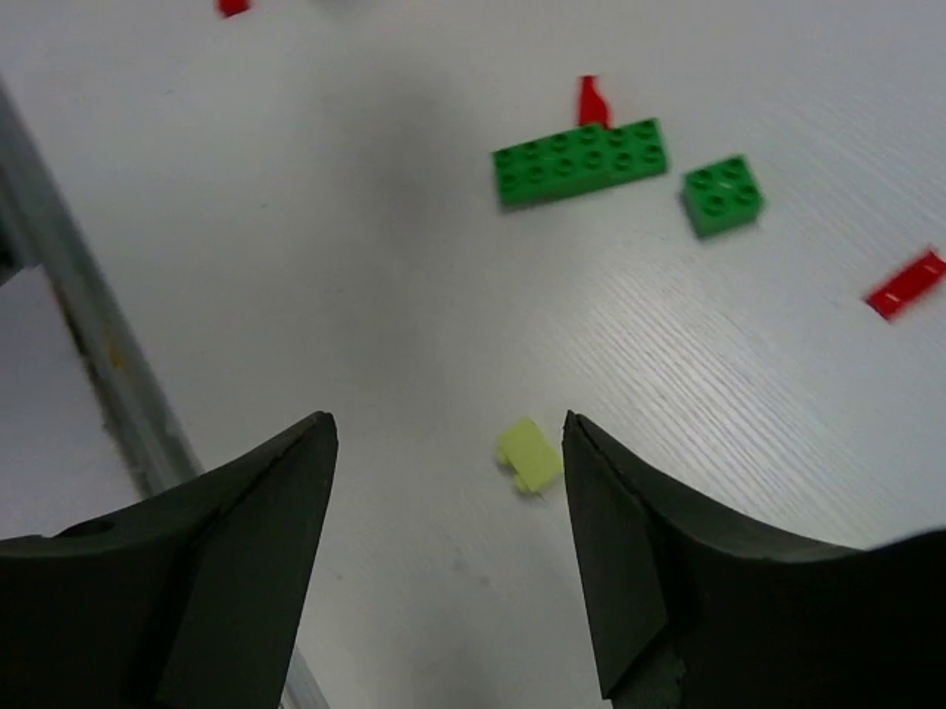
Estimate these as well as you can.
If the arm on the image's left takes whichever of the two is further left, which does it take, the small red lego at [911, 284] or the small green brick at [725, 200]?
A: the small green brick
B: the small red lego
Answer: A: the small green brick
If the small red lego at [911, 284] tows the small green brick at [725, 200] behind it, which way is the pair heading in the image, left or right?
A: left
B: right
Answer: B: right
